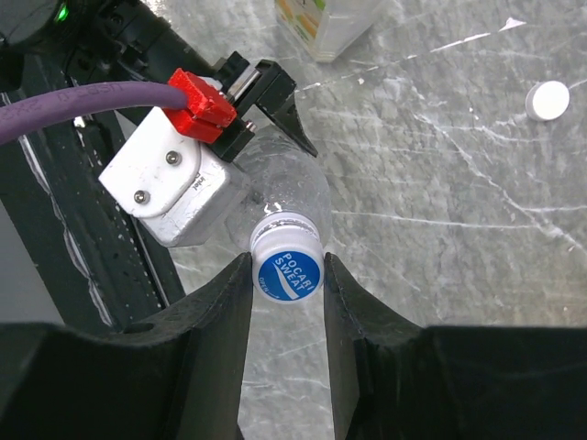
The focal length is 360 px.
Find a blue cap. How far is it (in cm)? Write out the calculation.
Location: (290, 275)
Edge pixels: (283, 212), (291, 303)
Span in pixels = √((291 − 283)² + (303 − 212)²) = 91 px
Actual span ≈ 3.8 cm
Distance = focal length × actual span / span in pixels = 360 × 3.8 / 91 = 15.0 cm
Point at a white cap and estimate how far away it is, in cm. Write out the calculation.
Location: (550, 98)
Edge pixels: (526, 101), (569, 101)
Span in pixels = 569 − 526 = 43 px
Actual span ≈ 4.2 cm
Distance = focal length × actual span / span in pixels = 360 × 4.2 / 43 = 35.2 cm
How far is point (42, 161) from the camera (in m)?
0.379
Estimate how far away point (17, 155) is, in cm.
37.6
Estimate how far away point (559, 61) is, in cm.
37.1
